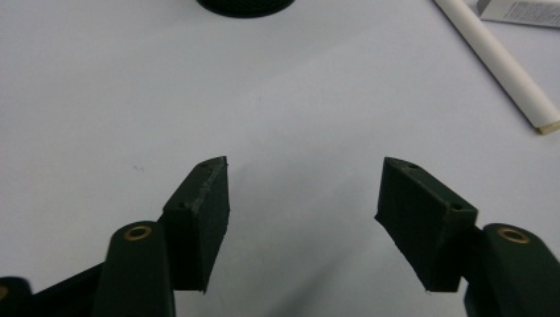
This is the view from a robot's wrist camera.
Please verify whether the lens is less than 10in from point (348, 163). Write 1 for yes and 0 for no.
1
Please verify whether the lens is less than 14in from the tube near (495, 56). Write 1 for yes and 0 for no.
1
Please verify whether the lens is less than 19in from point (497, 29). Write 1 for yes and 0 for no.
1
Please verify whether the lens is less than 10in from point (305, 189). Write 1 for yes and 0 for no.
1
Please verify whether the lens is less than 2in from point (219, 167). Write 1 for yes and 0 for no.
0
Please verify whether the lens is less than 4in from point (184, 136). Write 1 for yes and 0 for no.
0
